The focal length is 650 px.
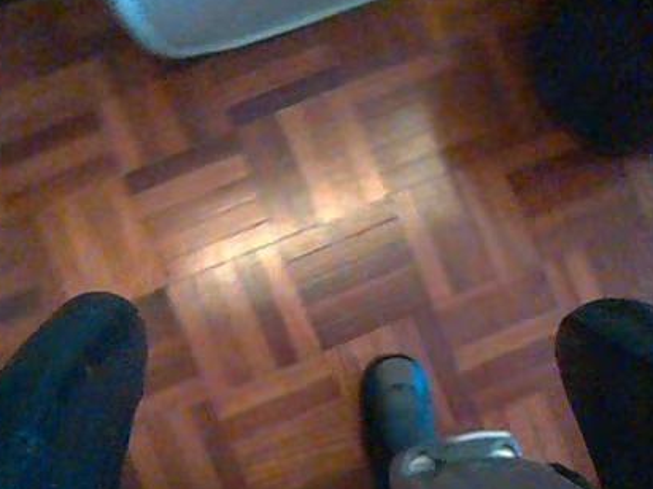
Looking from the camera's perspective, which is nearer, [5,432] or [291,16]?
[5,432]

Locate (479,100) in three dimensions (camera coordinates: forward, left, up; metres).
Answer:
(0.668, -0.154, 0.145)

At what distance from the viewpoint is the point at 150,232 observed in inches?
25.20

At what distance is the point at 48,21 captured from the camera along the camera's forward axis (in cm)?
64.9

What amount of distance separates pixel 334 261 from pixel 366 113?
0.15 meters

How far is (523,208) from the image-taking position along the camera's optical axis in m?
0.66

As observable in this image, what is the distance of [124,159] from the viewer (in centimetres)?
64.4

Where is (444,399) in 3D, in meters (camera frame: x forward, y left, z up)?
(0.636, -0.117, -0.156)

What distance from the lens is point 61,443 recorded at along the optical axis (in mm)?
65

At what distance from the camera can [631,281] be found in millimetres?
655

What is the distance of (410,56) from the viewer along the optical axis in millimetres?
668

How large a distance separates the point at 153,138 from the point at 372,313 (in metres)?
0.28

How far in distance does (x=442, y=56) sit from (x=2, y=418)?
66.0cm

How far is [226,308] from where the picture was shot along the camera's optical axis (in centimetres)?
63.9

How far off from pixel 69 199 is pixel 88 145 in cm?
5.8

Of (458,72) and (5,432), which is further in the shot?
(458,72)

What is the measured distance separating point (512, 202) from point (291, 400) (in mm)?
300

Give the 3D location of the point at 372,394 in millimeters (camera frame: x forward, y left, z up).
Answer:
(618, -44, -147)

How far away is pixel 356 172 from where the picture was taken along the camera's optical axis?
65.6 cm

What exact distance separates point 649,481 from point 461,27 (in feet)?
2.15
